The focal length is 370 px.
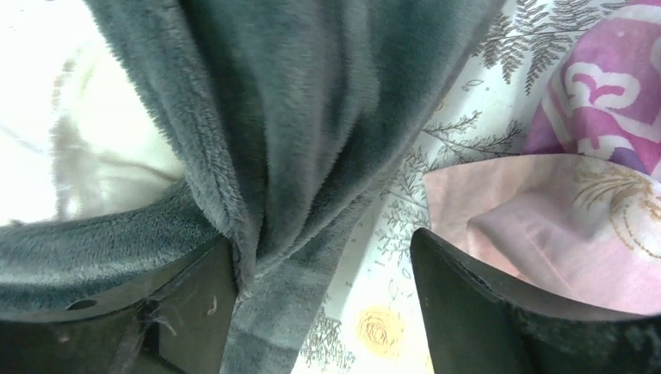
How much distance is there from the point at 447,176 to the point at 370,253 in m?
0.074

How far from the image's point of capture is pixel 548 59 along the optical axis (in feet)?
0.683

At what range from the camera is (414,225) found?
0.795 feet

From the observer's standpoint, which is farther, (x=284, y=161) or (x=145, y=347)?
(x=284, y=161)

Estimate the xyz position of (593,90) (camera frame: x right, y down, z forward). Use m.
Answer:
(0.108, -0.039, 0.152)

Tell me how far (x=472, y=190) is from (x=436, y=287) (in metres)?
0.111

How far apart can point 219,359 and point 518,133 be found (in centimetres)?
19.4

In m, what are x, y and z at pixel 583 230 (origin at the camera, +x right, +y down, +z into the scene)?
(0.088, 0.015, 0.129)

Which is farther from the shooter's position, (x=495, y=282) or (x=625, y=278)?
(x=625, y=278)

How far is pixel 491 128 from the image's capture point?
222 mm

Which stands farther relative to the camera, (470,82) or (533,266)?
(470,82)

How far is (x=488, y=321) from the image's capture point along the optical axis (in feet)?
0.262

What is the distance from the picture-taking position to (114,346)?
6.3 cm

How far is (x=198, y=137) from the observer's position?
4.34 inches

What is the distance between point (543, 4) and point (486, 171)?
3.98 inches

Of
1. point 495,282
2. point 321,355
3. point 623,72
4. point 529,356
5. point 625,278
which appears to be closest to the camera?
point 529,356

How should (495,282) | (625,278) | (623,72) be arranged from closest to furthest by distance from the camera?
1. (495,282)
2. (625,278)
3. (623,72)

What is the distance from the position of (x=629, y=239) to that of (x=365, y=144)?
9.6 centimetres

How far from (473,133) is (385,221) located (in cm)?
8.0

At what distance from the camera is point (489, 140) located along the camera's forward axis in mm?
222

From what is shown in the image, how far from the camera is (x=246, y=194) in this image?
0.129 metres

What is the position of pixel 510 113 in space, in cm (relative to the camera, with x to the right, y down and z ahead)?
(10.5, -4.3, 21.7)

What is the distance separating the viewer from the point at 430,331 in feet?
0.415
